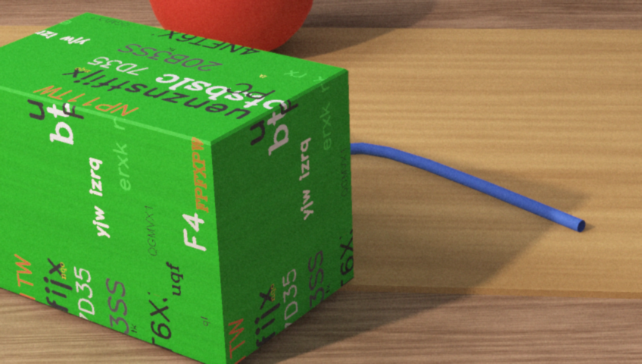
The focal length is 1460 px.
Query: Measure how far pixel (69,73) and pixel (62,0) are from each other. Measure in inches. Format: JSON
Result: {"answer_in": 13.6}
Query: Any idea how far pixel (23,272) is from pixel (247,189)? Measure in inches. Format: JSON
Result: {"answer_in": 3.9}
Query: Q: distance between pixel (565,280) and pixel (339,193)? Measure in inches. Format: JSON
Result: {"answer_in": 3.3}
Query: In this picture, how far from the camera is pixel (62,0)? Measure in inches. Format: JSON
Result: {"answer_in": 31.9}
Query: How far is pixel (565,280) from where the picture was taken? Measure in inches. Format: JSON
Result: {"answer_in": 19.7}
